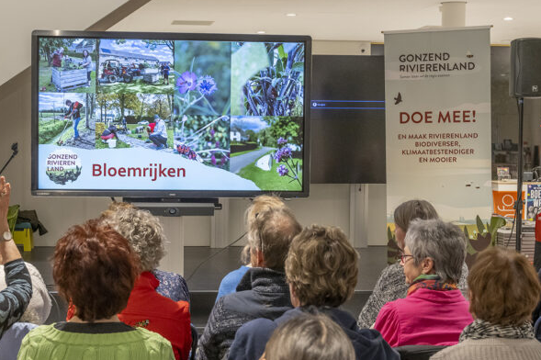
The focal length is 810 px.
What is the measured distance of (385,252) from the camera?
977 centimetres

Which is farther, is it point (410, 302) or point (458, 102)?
point (458, 102)

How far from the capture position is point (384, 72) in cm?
830

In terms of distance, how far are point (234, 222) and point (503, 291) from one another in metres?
7.92

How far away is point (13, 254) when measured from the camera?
9.12 feet

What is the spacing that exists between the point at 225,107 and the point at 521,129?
247 cm

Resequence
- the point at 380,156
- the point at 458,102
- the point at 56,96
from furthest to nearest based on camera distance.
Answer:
the point at 380,156 → the point at 458,102 → the point at 56,96

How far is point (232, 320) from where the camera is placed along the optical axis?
106 inches

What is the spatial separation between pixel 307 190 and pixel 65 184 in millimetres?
1923

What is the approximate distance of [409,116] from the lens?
741cm

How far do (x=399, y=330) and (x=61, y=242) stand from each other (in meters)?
1.33

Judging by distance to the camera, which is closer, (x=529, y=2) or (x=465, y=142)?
(x=465, y=142)

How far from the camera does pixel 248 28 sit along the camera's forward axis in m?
12.0

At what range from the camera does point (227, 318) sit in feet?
8.82

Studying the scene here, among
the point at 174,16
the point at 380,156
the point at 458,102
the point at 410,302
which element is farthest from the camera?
the point at 174,16

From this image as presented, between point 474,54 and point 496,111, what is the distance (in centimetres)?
651

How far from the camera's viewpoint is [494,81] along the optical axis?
1350 cm

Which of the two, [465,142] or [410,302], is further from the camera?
[465,142]

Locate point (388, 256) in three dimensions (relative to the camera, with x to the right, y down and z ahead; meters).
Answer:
(1.06, 0.69, 7.42)

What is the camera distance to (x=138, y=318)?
9.38 feet

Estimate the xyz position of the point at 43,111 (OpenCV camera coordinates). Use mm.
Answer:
(-1747, -529, 6130)

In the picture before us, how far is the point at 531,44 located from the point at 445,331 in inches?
194

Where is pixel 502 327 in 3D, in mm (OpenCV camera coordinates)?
(661, 422, 2394)
